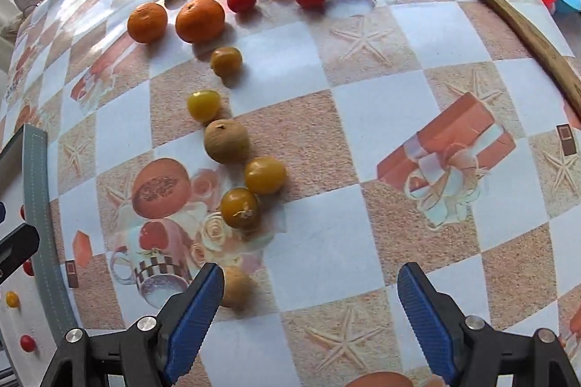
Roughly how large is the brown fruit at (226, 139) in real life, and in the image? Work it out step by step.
Actual span ≈ 2.5 cm
Opposite edges: (226, 119), (226, 163)
Span in pixels = 163 − 119 = 44 px
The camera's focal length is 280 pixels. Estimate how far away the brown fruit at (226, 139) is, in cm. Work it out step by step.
Depth = focal length × actual span / span in pixels = 280 × 2.5 / 44 = 15.9 cm
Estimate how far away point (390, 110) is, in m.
0.163
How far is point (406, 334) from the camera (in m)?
0.148
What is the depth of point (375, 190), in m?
0.159
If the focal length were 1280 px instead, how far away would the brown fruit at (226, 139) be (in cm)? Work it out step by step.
Depth = focal length × actual span / span in pixels = 1280 × 2.5 / 44 = 72.7 cm
